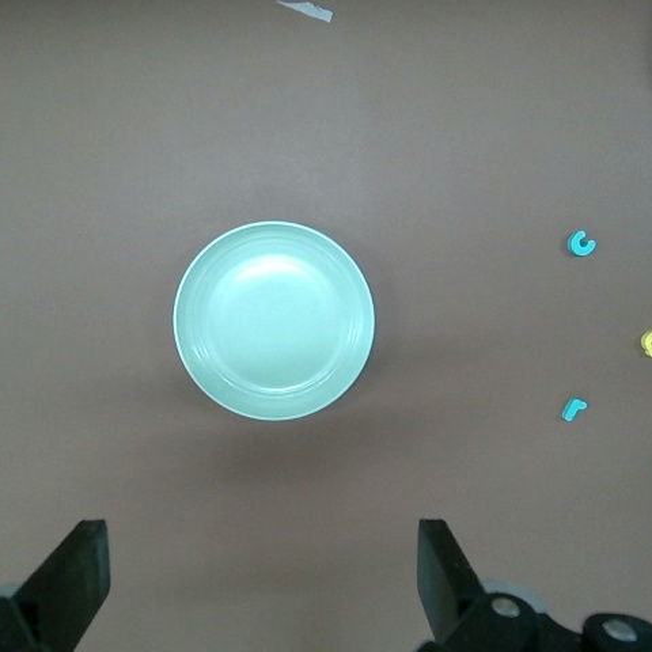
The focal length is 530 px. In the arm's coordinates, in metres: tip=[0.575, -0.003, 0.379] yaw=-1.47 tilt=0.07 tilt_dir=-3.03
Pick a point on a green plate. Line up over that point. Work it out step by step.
Green plate: pixel (275, 321)
Spot straight below the gripper: (287, 334)
Gap right in the image ≈ -0.013 m
Gap up in the image ≈ 0.013 m
Image right, in the arm's axes = (cos(yaw), sin(yaw)) = (cos(-1.47), sin(-1.47)) = (0.101, -0.995)
Image up, in the arm's axes = (-sin(yaw), cos(yaw)) = (0.995, 0.101)
Move = gap right × image right + gap up × image up = -0.013 × (0.101, -0.995) + 0.013 × (0.995, 0.101) = (0.012, 0.014) m
Goal = tip + move = (0.575, -0.003) + (0.012, 0.014) = (0.587, 0.011) m
Length of the move = √(0.012² + 0.014²) = 0.018 m
Lined up already (within 0.02 m)? 0.018 < 0.02, so yes
